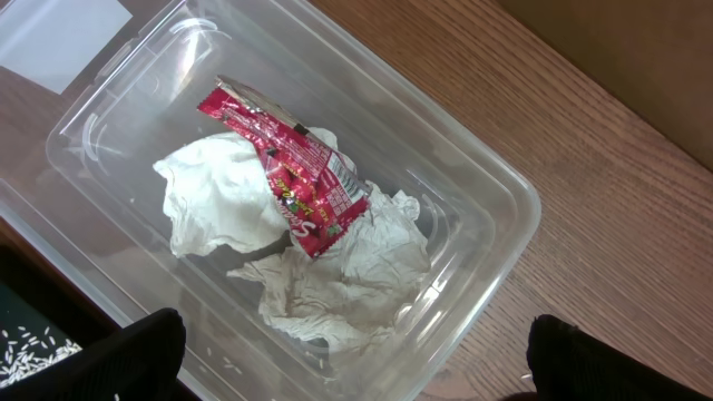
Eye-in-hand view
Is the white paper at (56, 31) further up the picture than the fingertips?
yes
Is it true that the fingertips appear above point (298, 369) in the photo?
yes
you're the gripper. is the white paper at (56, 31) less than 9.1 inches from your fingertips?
no
